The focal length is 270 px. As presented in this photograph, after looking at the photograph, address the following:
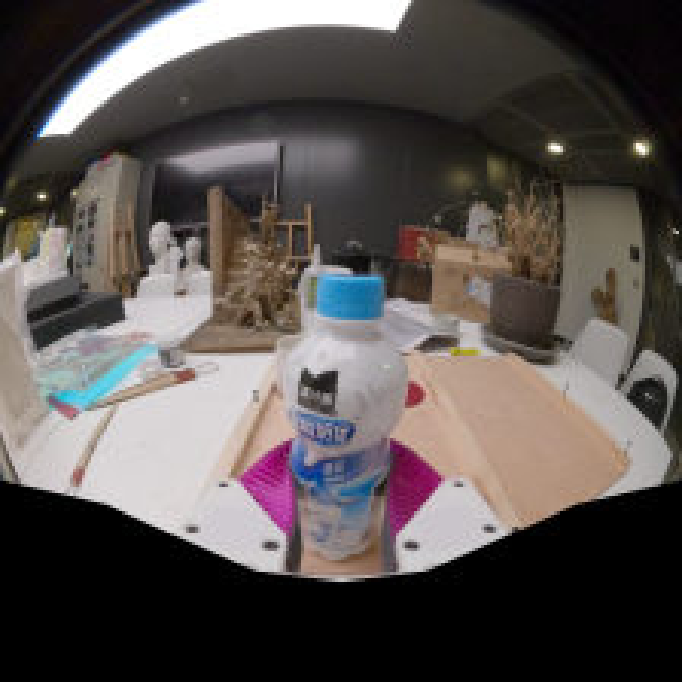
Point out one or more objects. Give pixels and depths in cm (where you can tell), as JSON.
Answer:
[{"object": "bottle", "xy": [348, 412], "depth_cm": 9.0}, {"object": "white counter", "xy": [123, 458]}]

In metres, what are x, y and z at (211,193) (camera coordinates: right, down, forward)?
(-0.334, -0.373, 0.541)

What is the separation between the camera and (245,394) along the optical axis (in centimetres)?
39.7

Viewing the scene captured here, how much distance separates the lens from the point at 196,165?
2.00 meters

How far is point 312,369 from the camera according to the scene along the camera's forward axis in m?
0.09

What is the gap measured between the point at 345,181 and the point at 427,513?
2726 mm

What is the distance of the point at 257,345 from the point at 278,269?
0.898 feet

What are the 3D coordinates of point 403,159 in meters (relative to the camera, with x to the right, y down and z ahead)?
(0.625, -1.850, 2.226)

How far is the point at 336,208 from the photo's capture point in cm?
235.6

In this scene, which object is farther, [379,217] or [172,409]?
[379,217]

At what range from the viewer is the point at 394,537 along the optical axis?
65 mm

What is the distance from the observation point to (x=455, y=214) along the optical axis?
2.44m

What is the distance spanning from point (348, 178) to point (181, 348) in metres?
2.43

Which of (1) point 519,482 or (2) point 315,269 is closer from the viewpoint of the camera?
(1) point 519,482

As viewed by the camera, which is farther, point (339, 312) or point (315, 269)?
point (315, 269)

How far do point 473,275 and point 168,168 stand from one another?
309.1 centimetres

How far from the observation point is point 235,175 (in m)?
2.10

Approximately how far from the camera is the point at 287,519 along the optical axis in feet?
0.25
